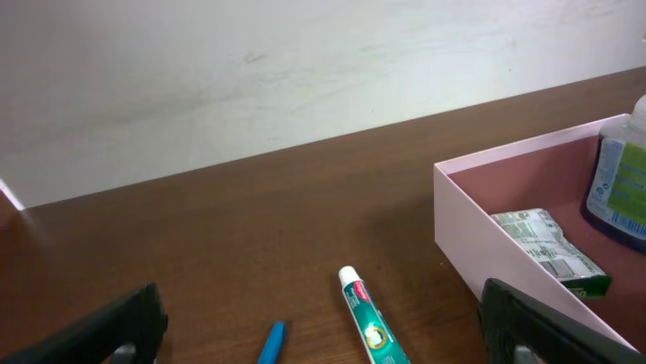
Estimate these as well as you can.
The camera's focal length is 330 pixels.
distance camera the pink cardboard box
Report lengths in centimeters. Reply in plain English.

Looking through the camera, the pink cardboard box is about 31.8 cm away.

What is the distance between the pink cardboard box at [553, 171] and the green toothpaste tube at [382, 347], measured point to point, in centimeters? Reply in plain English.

In the real scene, the pink cardboard box at [553, 171] and the green toothpaste tube at [382, 347] are separated by 23.9 cm, point to point.

